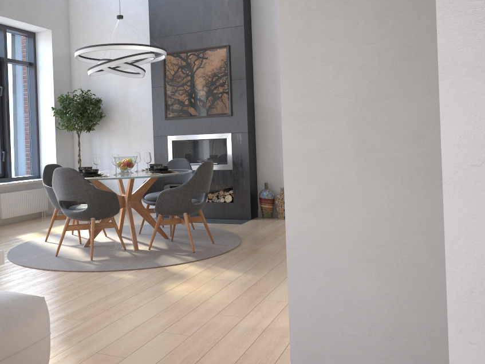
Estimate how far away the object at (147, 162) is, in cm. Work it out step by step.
Opposite edges: (147, 152), (147, 171)
Physical size: about 21.2 cm
Size in the image = 171 - 152 = 19 px
Focal length: about 510 px
Distance = focal length * physical size / size in the image = 510 * 21.2 / 19 = 569.1 cm
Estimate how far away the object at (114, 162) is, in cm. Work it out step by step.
Opposite edges: (116, 153), (115, 175)
Physical size: about 22.6 cm
Size in the image = sqrt((116 - 115)^2 + (175 - 153)^2) = 22 px
Distance = focal length * physical size / size in the image = 510 * 22.6 / 22 = 523.9 cm
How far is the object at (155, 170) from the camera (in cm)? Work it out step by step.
Opposite edges: (140, 170), (171, 170)
Physical size: about 36.0 cm
Size in the image = 171 - 140 = 31 px
Distance = focal length * physical size / size in the image = 510 * 36.0 / 31 = 592.3 cm
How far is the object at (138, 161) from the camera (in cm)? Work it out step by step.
Opposite edges: (137, 152), (138, 172)
Physical size: about 23.2 cm
Size in the image = sqrt((138 - 137)^2 + (172 - 152)^2) = 20 px
Distance = focal length * physical size / size in the image = 510 * 23.2 / 20 = 591.6 cm
